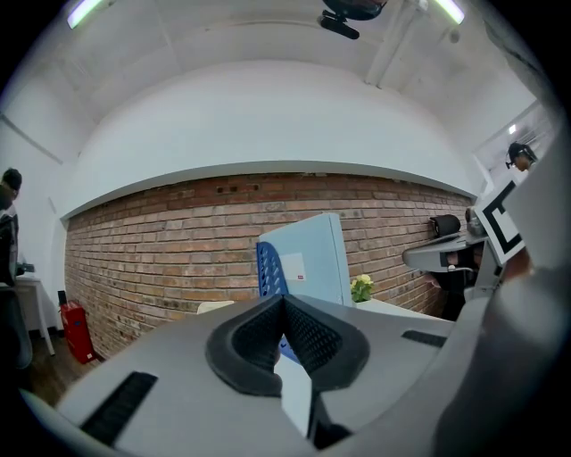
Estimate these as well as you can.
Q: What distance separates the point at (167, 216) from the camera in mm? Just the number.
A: 601
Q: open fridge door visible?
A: no
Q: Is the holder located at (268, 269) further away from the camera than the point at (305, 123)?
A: no
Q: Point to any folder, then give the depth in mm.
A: (308, 263), 252 mm
